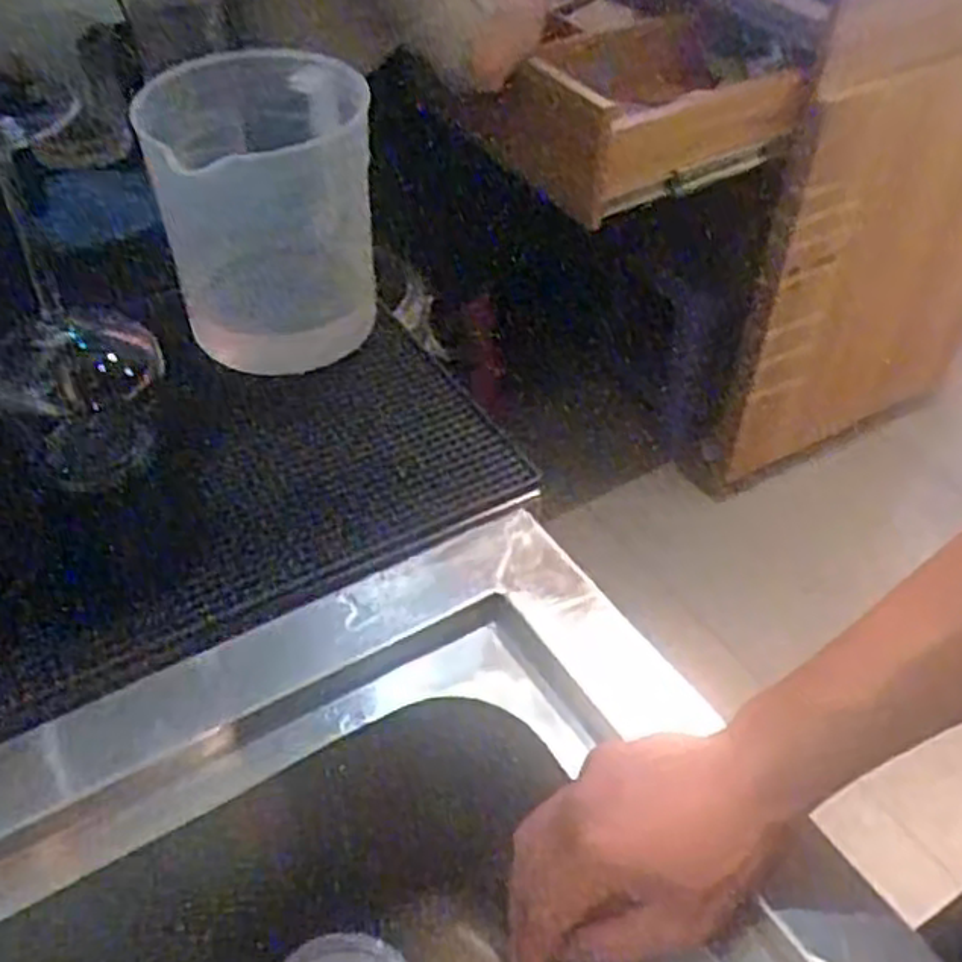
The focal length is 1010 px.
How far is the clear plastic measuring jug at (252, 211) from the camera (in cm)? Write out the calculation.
Endpoints: (252, 49), (252, 375)
True size ≈ 22.4 cm
Size in the image = 375 - 49 = 326 px
Distance from the camera = focal length * true size / size in the image = 1010 * 22.4 / 326 = 69.4 cm
